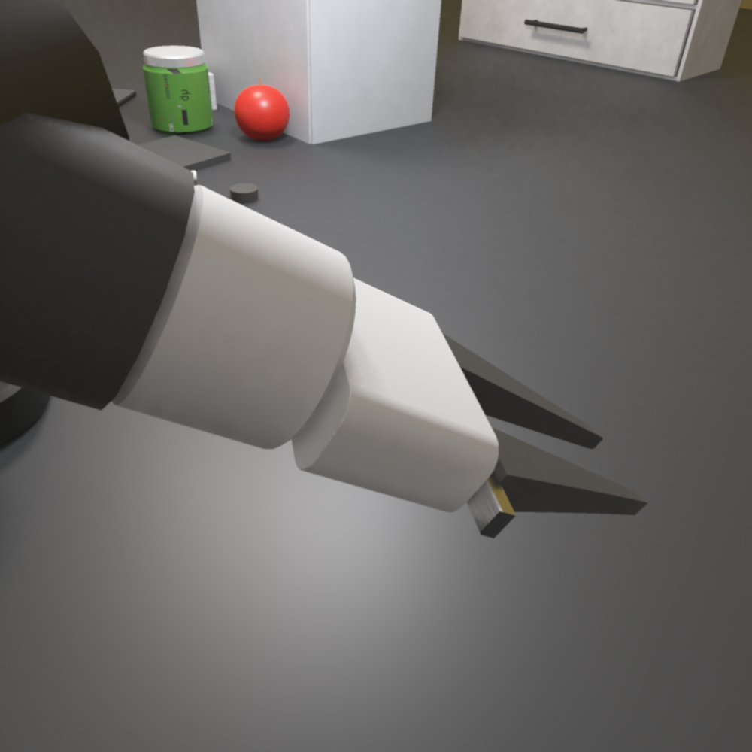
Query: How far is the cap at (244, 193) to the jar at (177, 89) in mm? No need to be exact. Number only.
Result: 275
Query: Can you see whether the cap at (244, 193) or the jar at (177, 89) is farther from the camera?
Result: jar
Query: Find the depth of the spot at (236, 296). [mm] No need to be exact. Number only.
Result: 156
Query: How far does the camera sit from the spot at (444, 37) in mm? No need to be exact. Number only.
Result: 1681
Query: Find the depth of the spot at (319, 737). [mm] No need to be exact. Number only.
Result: 270
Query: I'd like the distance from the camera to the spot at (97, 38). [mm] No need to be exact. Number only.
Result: 1492
